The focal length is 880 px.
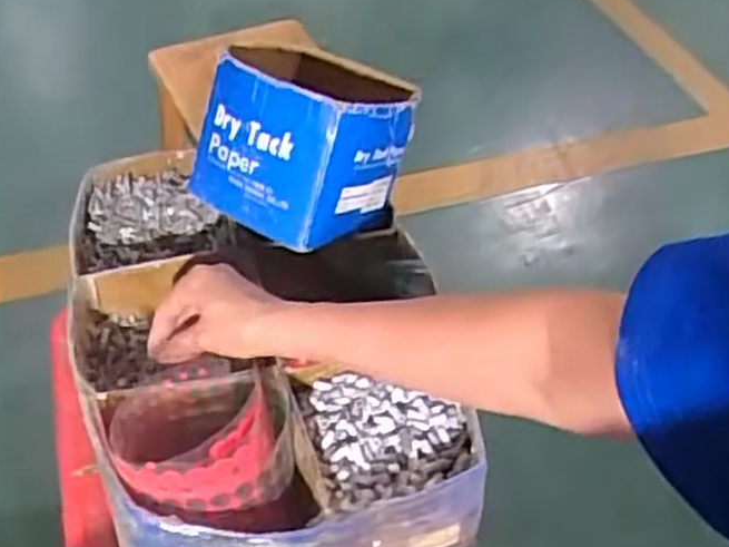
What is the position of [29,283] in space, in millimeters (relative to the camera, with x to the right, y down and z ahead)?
(-564, 16, 1462)

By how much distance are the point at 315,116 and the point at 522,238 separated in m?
0.997

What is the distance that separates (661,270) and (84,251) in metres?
0.489

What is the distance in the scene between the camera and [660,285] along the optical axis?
39.2cm

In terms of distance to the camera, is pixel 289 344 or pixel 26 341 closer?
pixel 289 344

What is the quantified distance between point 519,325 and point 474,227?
3.710 ft

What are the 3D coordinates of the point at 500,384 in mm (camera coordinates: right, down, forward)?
(75, 62, 494)

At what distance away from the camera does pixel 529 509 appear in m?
1.048

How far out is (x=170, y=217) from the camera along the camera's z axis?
2.502 feet

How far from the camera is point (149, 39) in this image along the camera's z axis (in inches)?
100.05

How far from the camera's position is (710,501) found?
0.393 meters

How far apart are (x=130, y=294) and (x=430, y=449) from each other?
10.50 inches

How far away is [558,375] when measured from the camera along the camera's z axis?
45.0cm

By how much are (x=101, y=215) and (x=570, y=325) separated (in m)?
0.453

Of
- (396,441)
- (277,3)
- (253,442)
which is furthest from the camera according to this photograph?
(277,3)

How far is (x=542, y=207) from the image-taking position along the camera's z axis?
1.649 m

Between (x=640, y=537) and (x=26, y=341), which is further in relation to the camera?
(x=26, y=341)

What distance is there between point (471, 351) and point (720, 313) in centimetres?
16.5

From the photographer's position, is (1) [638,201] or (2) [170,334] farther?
(1) [638,201]

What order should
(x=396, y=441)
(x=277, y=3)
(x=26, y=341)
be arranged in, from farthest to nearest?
(x=277, y=3) > (x=26, y=341) > (x=396, y=441)

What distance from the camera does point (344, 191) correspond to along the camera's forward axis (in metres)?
0.674

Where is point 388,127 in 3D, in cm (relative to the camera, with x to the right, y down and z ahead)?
(1.8, -10.9, 67.3)

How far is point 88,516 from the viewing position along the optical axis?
67.2 cm
